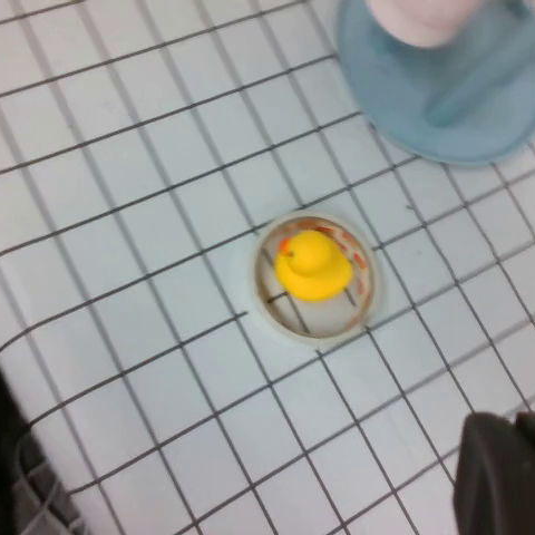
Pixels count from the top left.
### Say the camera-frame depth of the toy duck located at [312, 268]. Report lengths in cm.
approximately 42.1 cm

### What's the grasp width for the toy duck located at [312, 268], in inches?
approximately 1.7 in

